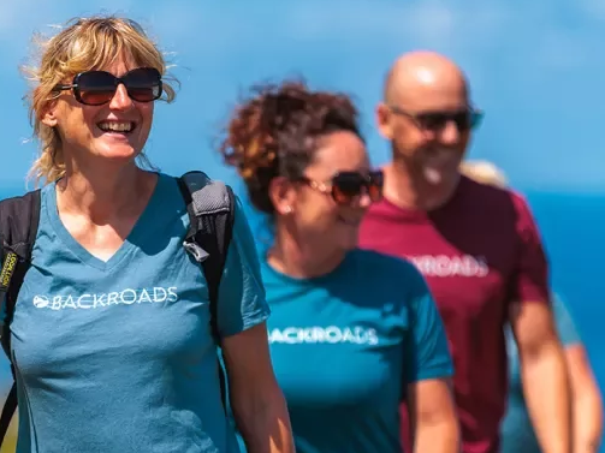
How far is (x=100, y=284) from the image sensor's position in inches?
306

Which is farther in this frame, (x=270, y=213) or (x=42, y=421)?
(x=270, y=213)

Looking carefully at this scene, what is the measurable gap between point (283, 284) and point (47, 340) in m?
2.38

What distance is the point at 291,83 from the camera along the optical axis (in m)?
10.5

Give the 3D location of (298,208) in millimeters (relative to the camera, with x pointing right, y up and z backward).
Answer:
(-9, 46, -10020)

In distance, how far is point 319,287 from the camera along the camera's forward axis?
10.0 metres

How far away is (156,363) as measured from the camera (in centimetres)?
770

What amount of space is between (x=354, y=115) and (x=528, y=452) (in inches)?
98.6

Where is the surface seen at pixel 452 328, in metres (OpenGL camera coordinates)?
(0.43, -0.29, -11.31)

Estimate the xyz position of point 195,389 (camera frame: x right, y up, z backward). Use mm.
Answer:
(-213, -325, -7840)

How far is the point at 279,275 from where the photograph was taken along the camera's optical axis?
10.1m

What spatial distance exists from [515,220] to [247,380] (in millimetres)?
3534

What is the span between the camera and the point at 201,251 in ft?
25.7

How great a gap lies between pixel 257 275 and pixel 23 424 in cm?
57

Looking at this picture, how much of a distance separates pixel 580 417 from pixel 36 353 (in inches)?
209

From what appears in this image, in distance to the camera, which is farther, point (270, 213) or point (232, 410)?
point (270, 213)

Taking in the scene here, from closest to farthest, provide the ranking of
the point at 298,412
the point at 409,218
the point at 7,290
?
the point at 7,290 → the point at 298,412 → the point at 409,218

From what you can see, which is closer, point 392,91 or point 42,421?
point 42,421

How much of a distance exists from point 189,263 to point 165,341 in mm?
235

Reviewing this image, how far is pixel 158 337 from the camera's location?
7690 millimetres

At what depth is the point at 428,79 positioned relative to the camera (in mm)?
11564

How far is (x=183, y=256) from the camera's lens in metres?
7.87

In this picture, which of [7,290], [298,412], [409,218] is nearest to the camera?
[7,290]
